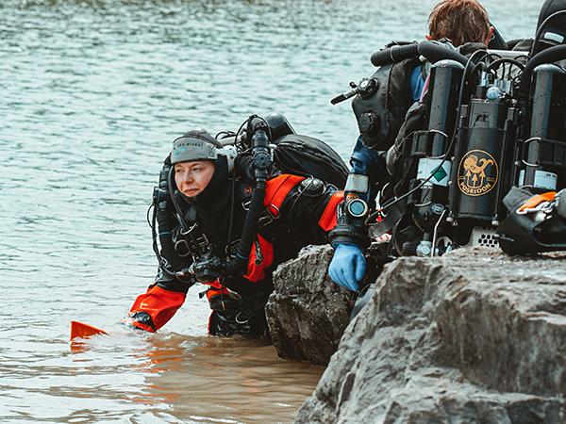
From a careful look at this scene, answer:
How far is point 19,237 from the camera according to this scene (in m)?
16.1

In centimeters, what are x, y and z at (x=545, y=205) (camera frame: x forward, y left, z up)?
(590, -80, 2)

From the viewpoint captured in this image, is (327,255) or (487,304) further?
(327,255)

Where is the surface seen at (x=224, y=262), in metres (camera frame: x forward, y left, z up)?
(9.70, 0.29, -0.25)

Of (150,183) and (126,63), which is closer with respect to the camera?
(150,183)

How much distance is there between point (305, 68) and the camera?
40360 millimetres

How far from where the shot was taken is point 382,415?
16.4ft

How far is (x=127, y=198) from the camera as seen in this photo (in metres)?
19.5

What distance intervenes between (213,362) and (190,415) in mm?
1976

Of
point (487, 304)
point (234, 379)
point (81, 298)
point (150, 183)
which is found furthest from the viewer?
point (150, 183)

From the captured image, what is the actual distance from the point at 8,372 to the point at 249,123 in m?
2.02

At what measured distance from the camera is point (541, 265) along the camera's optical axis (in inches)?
215

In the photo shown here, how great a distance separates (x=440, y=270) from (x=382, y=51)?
279 centimetres

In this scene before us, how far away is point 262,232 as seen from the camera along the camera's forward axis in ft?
32.1

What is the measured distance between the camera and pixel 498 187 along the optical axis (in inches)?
277

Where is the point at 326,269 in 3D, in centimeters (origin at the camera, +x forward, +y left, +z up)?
(895, -20, -26)

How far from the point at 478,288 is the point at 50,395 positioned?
366cm

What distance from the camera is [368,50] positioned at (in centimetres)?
4591

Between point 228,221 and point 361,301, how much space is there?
104 inches

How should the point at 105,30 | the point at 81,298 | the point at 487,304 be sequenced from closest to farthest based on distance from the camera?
the point at 487,304
the point at 81,298
the point at 105,30

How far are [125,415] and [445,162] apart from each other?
5.28 ft

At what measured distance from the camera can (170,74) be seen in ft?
122

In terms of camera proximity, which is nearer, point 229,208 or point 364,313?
point 364,313
